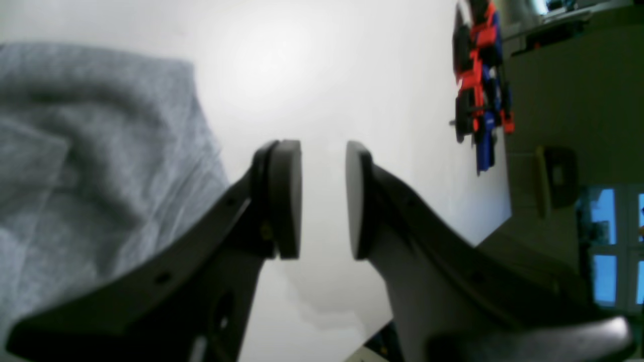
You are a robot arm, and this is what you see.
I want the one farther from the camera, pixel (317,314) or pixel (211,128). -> My answer is pixel (317,314).
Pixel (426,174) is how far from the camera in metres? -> 0.420 meters, roughly.
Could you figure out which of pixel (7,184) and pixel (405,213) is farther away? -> Farther: pixel (7,184)
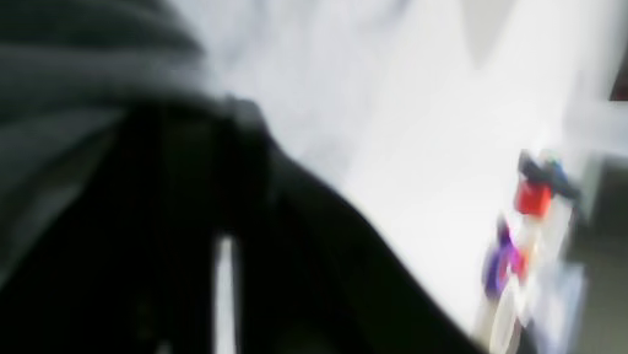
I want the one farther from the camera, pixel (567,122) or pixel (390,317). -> My answer is pixel (567,122).
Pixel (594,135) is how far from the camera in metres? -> 0.993 meters, roughly.
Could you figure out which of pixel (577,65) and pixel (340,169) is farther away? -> Farther: pixel (577,65)
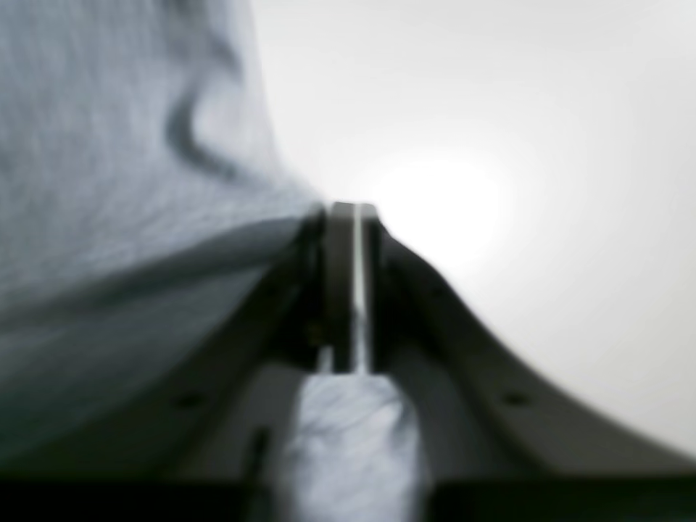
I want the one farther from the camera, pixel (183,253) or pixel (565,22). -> My answer is pixel (565,22).
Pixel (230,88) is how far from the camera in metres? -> 0.159 meters, roughly.
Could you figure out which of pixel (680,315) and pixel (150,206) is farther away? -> Farther: pixel (680,315)
